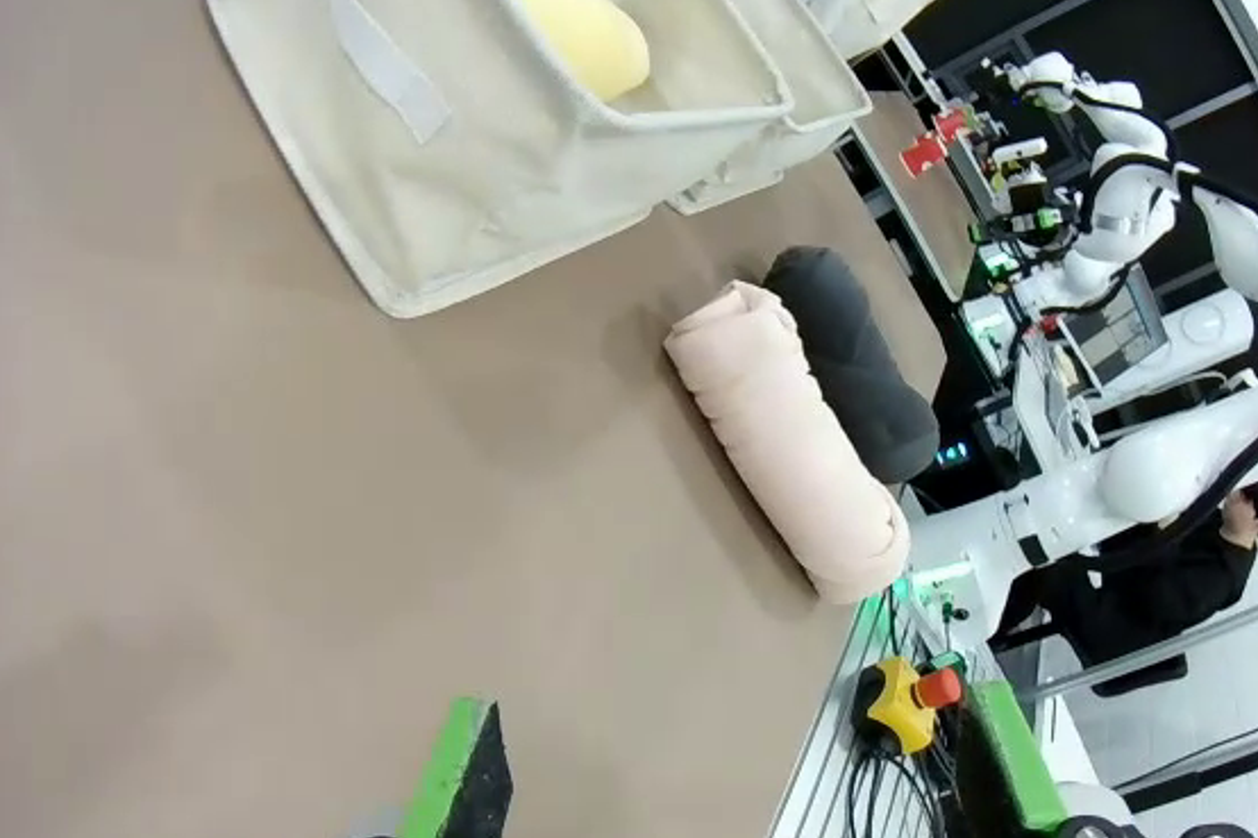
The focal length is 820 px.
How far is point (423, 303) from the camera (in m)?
0.348
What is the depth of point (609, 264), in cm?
49.8
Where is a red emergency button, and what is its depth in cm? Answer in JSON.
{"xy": [904, 698], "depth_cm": 81.2}
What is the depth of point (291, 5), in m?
0.284
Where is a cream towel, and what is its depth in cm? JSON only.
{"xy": [791, 437], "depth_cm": 49.7}
